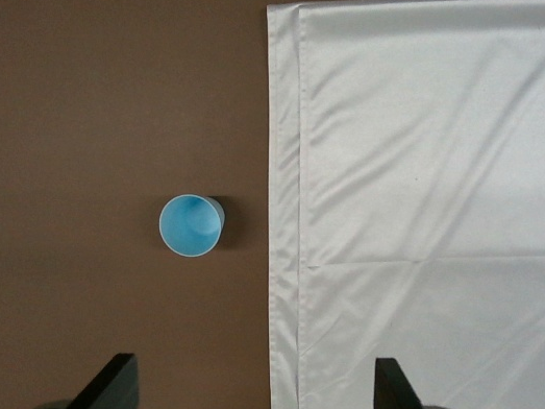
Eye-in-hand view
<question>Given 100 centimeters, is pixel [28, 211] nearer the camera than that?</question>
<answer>yes</answer>
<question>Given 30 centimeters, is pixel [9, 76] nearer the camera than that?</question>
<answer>no</answer>
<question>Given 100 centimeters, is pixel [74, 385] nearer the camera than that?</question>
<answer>yes</answer>
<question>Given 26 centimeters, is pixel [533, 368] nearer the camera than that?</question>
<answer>no</answer>
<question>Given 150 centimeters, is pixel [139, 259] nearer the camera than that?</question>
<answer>yes</answer>
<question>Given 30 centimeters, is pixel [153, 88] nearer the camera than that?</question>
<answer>no</answer>
